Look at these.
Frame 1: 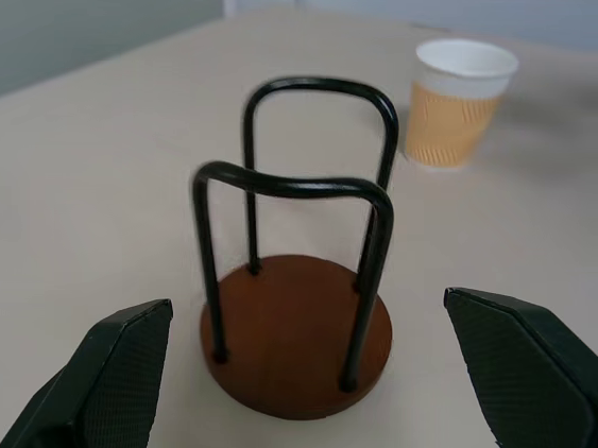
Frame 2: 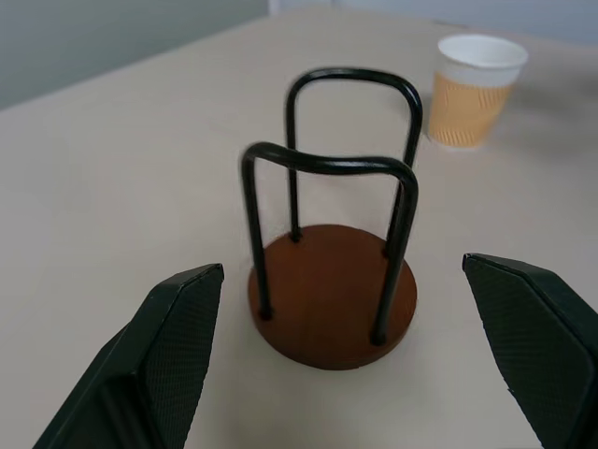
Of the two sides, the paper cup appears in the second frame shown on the right.
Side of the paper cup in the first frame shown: right.
